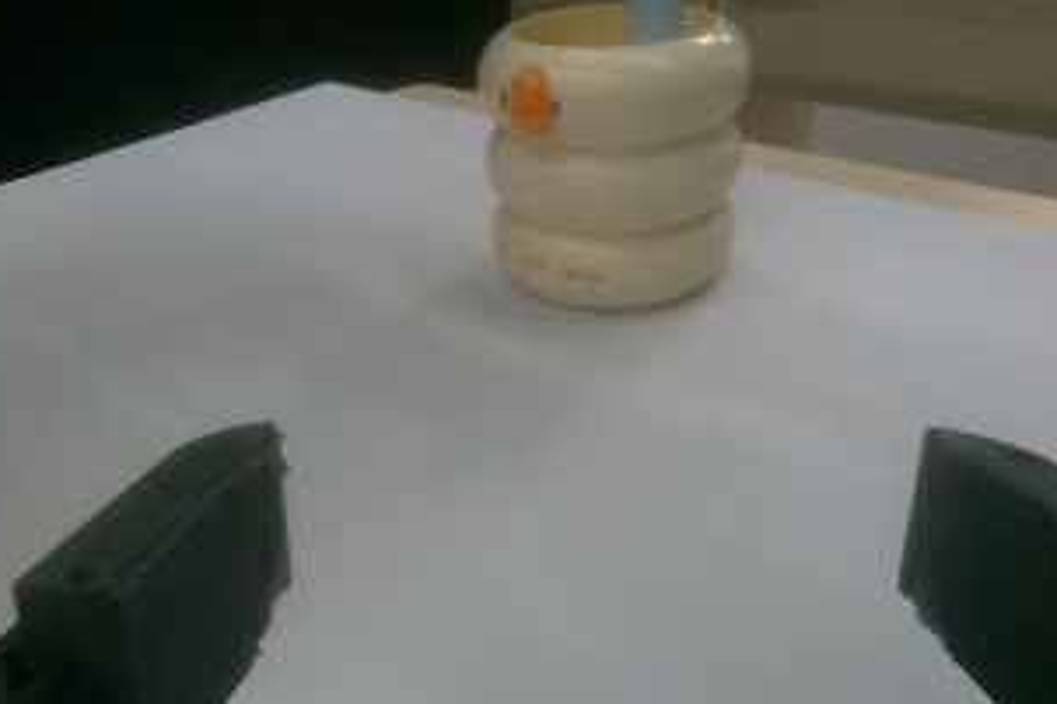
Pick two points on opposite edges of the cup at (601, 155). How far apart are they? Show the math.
Physical size ≈ 9.6 cm
Edges: (488, 155), (740, 155)
Apparent size = 740 - 488 = 252 px
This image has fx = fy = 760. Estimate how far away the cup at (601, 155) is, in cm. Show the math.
Distance from the camera = focal length × physical size / apparent size = 760 × 9.6 / 252 = 29.0 cm
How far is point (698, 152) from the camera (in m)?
0.275
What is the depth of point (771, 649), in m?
0.184
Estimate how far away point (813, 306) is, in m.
0.306
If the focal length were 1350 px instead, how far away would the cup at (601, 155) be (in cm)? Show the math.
Distance from the camera = focal length × physical size / apparent size = 1350 × 9.6 / 252 = 51.4 cm
